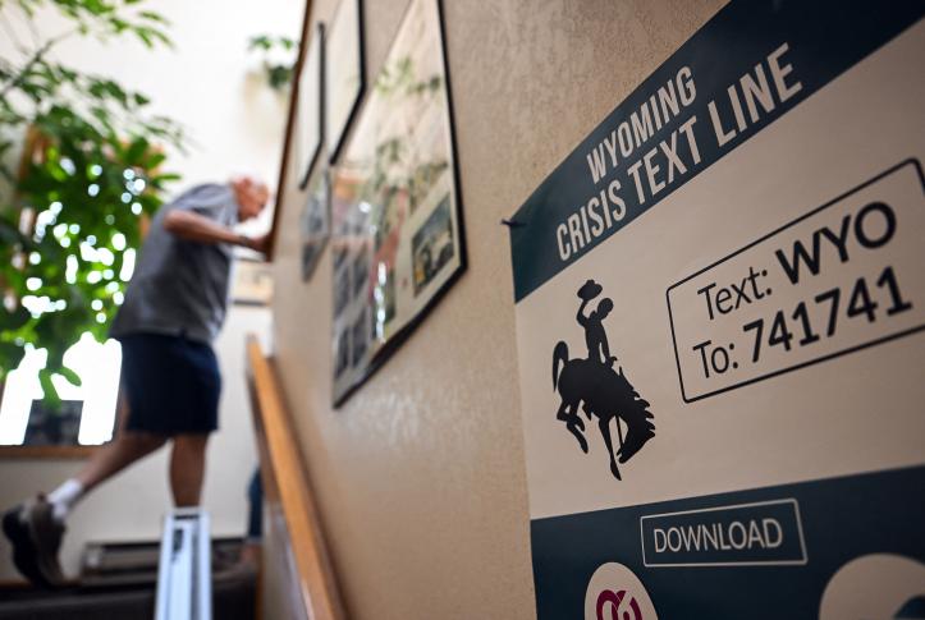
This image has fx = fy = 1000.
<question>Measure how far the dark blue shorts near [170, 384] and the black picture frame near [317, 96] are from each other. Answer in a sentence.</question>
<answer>The real-world distance between the dark blue shorts near [170, 384] and the black picture frame near [317, 96] is approximately 117 cm.</answer>
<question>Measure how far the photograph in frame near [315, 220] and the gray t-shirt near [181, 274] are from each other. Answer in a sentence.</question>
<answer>The real-world distance between the photograph in frame near [315, 220] and the gray t-shirt near [181, 274] is approximately 62 cm.</answer>
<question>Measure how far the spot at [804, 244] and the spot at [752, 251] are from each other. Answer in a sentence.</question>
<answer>The real-world distance between the spot at [804, 244] and the spot at [752, 251] is approximately 8 cm.</answer>
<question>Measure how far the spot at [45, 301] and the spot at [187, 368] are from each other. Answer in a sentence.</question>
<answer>The real-world distance between the spot at [45, 301] and the spot at [187, 368] is approximately 54 cm.</answer>
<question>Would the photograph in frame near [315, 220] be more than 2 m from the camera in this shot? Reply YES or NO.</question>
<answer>YES</answer>
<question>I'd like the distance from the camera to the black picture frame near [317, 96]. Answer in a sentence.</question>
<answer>Looking through the camera, the black picture frame near [317, 96] is about 356 cm away.</answer>
